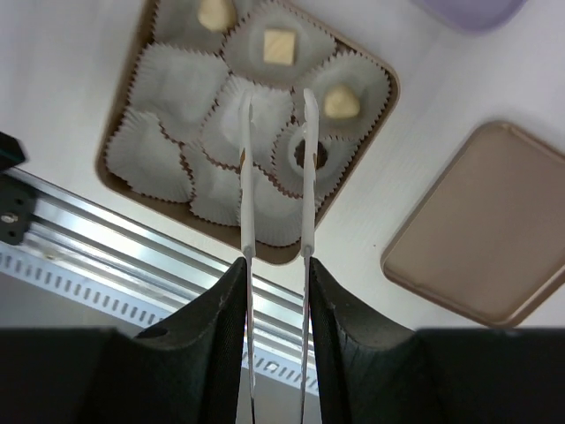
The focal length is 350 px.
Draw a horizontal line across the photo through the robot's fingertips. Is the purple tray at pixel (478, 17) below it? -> No
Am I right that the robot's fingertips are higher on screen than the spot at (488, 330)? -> Yes
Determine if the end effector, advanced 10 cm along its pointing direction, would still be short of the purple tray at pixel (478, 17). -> Yes
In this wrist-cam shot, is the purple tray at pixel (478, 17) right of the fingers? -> Yes
